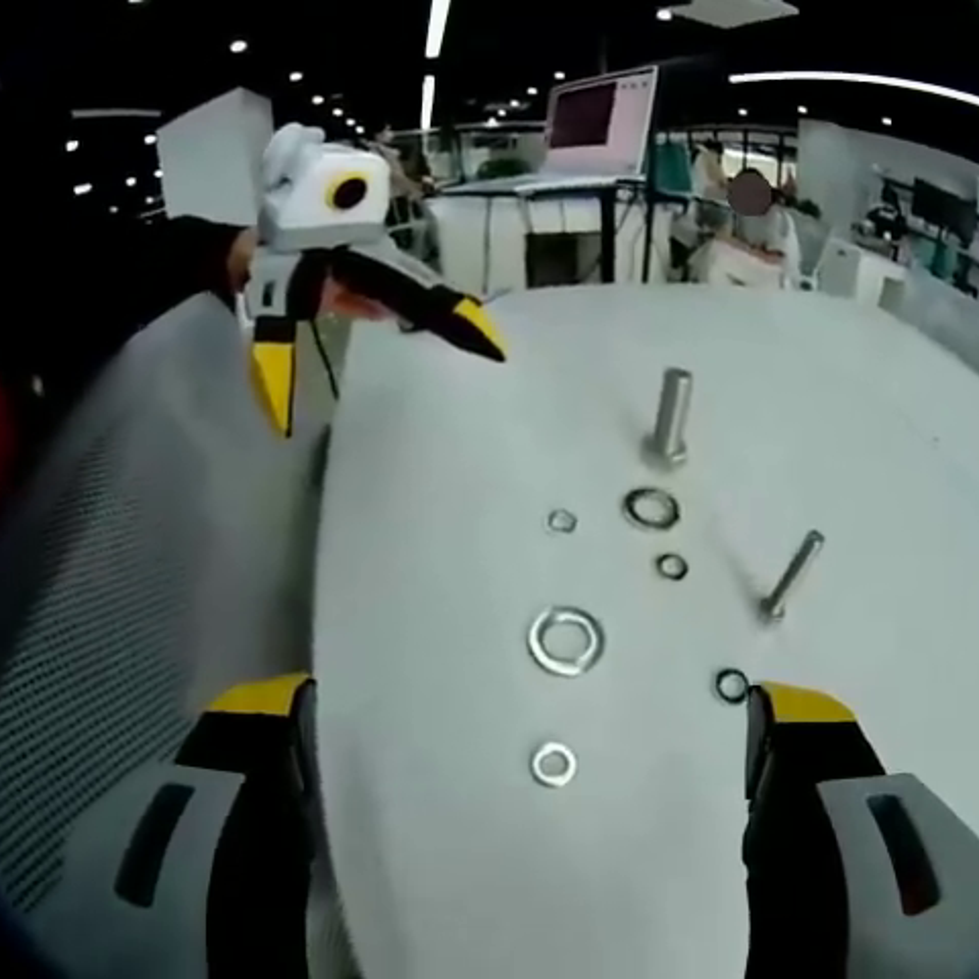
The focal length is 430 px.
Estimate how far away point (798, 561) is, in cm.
16.0
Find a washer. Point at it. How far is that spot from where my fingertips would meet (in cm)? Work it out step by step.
Where the fingertips would meet: pixel (526, 698), depth ≈ 12.5 cm
Washer: pixel (561, 612), depth ≈ 20.5 cm
Forward = object depth - fingertip depth = 20.5 - 12.5 = 8.0 cm
Right of the fingertips ≈ 1.9 cm
Down from the fingertips ≈ -0.7 cm
Straight-line distance = sqrt(forward^2 + right^2 + down^2) = sqrt(8.0^2 + 1.9^2 + (-0.7)^2) = 8.3 cm
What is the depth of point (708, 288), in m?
0.621
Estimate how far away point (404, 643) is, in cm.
19.6
